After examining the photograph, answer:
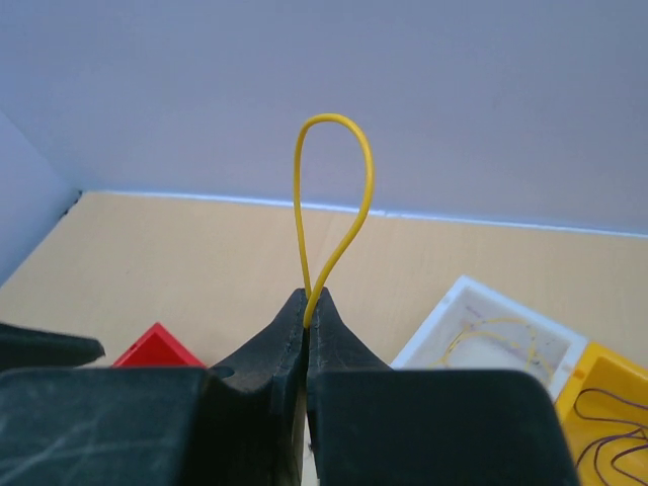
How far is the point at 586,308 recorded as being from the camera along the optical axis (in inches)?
16.82

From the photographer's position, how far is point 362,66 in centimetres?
41.8

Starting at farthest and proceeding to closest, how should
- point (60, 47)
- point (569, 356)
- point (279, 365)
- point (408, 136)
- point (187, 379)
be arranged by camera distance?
point (60, 47) → point (408, 136) → point (569, 356) → point (279, 365) → point (187, 379)

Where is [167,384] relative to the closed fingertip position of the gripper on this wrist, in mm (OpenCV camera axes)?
(-8, -8, -116)

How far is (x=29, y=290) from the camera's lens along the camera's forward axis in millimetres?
619

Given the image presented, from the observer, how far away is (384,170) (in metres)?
0.523

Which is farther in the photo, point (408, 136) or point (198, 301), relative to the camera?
point (198, 301)

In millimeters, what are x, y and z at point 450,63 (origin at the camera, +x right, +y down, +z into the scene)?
(122, -179, 389)

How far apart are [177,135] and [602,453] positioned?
0.620 m

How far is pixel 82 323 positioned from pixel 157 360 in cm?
19.9

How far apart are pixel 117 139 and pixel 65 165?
0.189 metres

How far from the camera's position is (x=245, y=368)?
7.6 cm

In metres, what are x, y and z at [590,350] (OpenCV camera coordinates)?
(0.217, 0.086, 0.324)

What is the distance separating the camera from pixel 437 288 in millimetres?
480

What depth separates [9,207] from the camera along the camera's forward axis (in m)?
0.693

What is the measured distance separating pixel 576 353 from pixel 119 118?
0.645 metres

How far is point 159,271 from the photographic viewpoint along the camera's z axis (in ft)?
1.929

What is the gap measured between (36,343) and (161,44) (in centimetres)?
39.7

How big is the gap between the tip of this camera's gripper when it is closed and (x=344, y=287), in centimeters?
36.1

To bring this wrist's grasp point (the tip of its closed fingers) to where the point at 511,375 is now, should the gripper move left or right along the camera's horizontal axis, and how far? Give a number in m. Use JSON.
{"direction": "right", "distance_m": 0.021}

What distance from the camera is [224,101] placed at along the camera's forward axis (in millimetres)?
510

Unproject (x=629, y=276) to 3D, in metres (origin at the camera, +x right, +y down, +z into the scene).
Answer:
(0.338, 0.035, 0.441)

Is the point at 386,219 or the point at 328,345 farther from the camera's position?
the point at 386,219

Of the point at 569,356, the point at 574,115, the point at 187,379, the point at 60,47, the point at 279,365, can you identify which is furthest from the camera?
the point at 60,47

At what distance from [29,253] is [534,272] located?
83.6 centimetres

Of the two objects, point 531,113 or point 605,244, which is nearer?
point 531,113

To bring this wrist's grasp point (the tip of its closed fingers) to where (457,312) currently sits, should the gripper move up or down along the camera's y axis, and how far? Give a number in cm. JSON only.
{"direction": "down", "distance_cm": 4.7}
